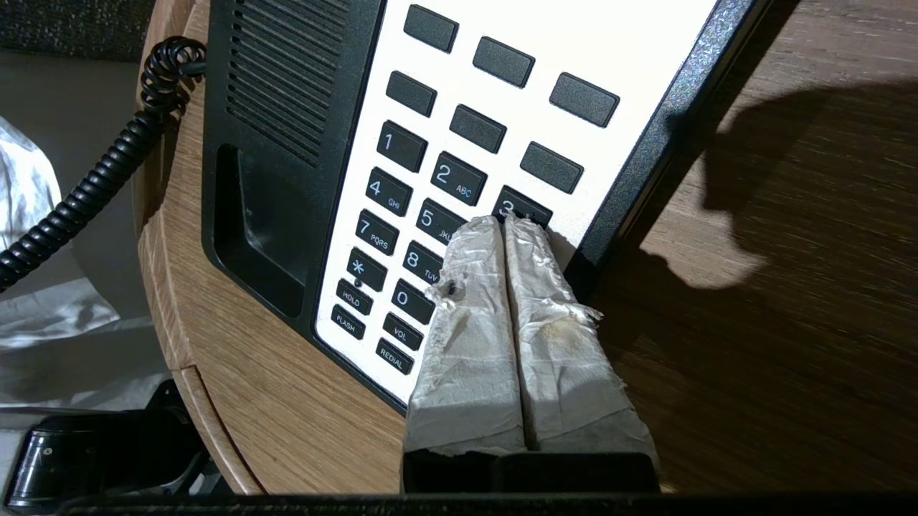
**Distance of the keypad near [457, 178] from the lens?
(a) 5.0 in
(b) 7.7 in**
(a) 5.0 in

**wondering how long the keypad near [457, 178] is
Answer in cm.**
1.5 cm

